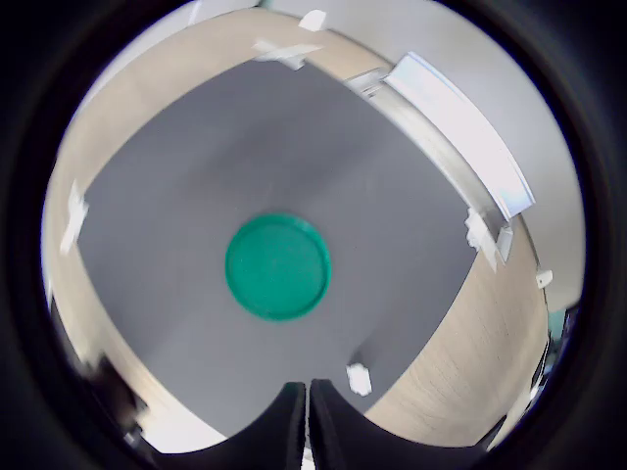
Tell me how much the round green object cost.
Can't tell from the photo

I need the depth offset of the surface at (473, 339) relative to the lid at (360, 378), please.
6.2 centimeters

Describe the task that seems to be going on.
The robot may be about to pick up the small white object and put it on the round green one, though the photo doesn't make this certain.

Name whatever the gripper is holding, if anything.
Nothing visible

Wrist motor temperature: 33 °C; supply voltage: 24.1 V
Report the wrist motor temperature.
33 °C

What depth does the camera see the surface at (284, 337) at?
21.1 centimeters

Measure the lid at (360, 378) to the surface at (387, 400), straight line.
6.0 centimeters

